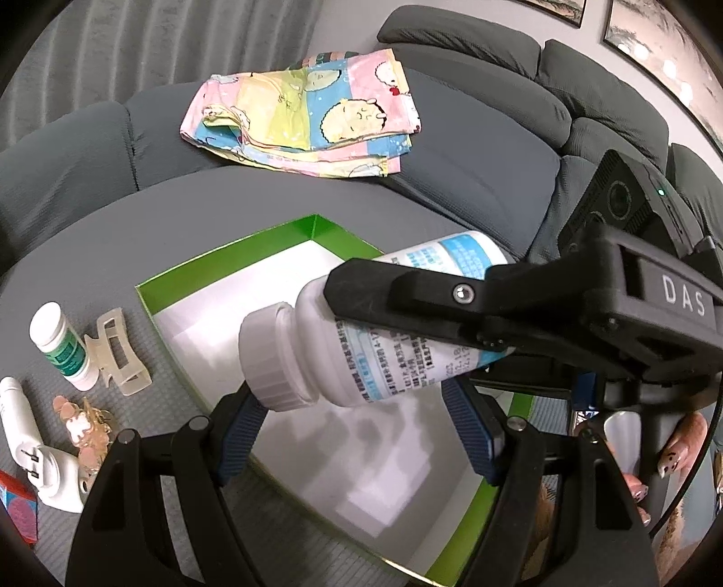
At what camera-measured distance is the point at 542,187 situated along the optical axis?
21.61 inches

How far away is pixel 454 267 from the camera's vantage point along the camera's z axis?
8.4 cm

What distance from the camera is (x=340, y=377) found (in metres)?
0.082

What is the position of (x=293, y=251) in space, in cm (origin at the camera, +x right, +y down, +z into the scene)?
(-7.5, -4.8, 28.6)

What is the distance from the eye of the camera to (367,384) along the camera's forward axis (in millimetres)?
83

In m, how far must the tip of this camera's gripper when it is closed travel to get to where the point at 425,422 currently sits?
0.128

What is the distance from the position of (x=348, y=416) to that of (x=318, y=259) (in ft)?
0.533

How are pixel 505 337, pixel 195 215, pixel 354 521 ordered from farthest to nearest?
pixel 195 215 → pixel 354 521 → pixel 505 337

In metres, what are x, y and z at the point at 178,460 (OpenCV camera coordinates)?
(-0.051, 0.045, 0.053)

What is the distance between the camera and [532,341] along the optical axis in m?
0.057

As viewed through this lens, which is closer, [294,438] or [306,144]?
[294,438]

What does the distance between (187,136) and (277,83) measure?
337 millimetres

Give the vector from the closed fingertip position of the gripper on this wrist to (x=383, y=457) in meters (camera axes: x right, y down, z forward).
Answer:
(0.016, 0.088, 0.056)

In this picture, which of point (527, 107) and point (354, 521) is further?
point (527, 107)

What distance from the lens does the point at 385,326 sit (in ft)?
0.246

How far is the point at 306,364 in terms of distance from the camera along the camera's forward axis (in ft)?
0.282

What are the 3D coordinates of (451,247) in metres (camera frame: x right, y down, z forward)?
(0.029, -0.016, 0.088)

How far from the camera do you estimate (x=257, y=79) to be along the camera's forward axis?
0.538 meters

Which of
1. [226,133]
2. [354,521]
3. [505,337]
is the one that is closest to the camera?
[505,337]

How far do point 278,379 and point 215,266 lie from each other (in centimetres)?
16.7

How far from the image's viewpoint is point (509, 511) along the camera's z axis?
0.136ft

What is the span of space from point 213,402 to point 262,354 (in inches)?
5.55

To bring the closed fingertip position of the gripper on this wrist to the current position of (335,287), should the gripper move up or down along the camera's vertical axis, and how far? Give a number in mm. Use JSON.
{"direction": "up", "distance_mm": 37}

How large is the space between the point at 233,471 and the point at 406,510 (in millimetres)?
155

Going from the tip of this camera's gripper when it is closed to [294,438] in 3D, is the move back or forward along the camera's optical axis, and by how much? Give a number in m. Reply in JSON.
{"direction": "forward", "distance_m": 0.050}

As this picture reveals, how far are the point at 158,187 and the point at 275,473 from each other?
0.538m
